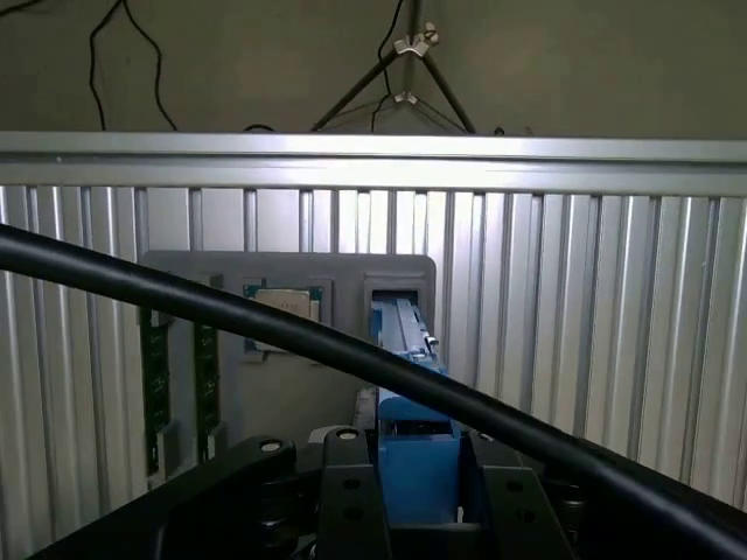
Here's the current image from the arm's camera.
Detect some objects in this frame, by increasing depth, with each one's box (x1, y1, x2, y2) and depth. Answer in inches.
gray plastic board: [141, 251, 435, 471], 13.0 in
black tripod: [312, 27, 476, 134], 30.0 in

